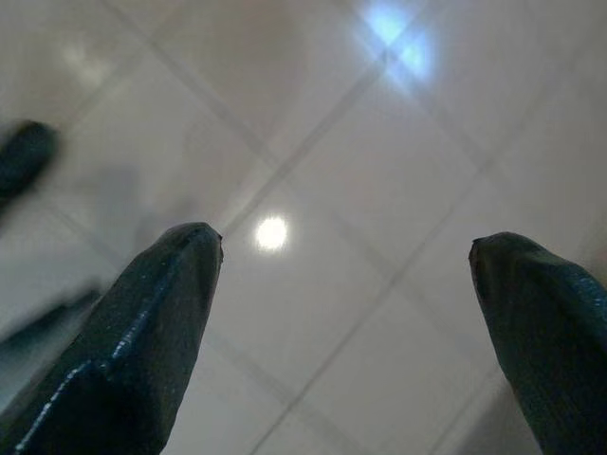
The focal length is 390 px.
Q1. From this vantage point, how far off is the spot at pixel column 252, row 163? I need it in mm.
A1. 634 mm

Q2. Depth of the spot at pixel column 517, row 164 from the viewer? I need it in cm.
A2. 77.2 cm

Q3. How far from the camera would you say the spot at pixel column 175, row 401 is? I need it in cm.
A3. 7.5 cm

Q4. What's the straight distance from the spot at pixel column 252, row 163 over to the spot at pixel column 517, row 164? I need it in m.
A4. 0.535 m

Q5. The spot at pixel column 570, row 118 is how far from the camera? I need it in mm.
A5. 797 mm

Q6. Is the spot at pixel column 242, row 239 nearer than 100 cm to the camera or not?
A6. Yes

